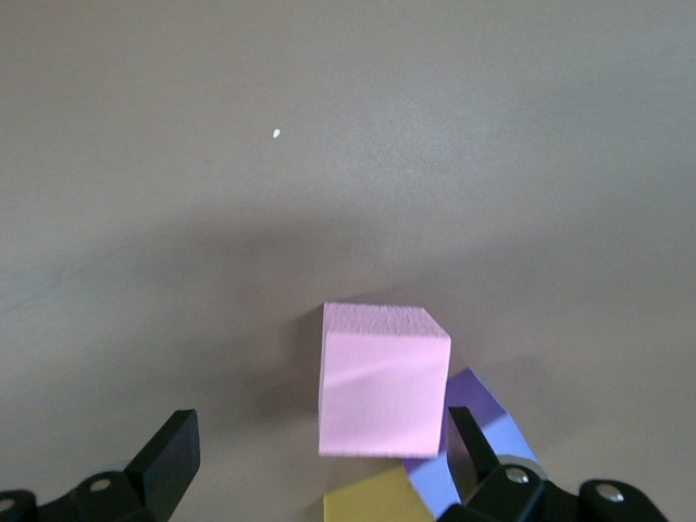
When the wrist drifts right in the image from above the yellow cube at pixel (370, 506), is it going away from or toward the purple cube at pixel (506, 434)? toward
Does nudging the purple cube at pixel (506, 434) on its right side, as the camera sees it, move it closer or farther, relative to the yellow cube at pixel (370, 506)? closer
